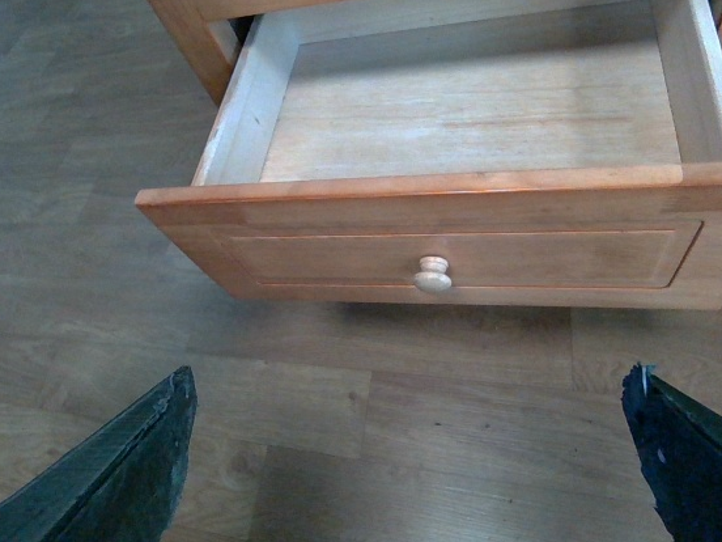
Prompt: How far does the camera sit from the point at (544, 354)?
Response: 62.3cm.

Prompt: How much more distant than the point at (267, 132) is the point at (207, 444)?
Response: 20.9cm.

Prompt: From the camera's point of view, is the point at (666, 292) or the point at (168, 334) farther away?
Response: The point at (168, 334).

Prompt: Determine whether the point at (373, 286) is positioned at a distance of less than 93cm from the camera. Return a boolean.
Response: True

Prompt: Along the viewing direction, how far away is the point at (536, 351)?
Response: 62.8cm.

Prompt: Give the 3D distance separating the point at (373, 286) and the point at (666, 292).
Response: 19.6cm.

